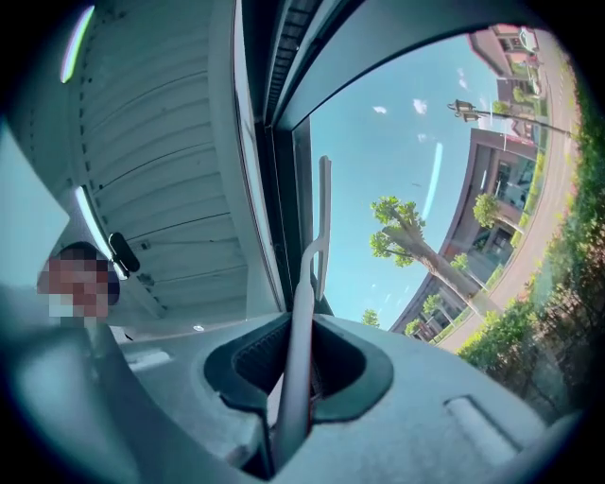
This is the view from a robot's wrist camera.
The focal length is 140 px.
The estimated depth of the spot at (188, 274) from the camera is 1.50 meters.
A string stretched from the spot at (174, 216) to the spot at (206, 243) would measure 0.45 meters.
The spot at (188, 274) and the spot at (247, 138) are 1.90 meters apart.
